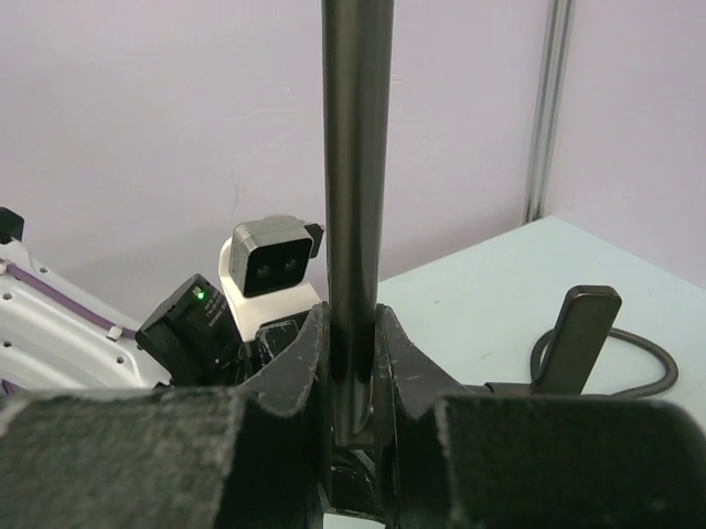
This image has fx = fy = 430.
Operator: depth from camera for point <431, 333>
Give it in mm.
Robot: Approximately 674 millimetres.
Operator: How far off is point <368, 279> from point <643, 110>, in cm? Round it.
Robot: Approximately 77 centimetres.
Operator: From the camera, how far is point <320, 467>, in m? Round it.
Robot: Approximately 0.09 metres.
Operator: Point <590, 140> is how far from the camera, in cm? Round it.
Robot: Approximately 79 centimetres.
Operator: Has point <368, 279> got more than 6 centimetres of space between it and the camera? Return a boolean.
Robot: True
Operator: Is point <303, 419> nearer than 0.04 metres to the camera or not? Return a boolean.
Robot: False
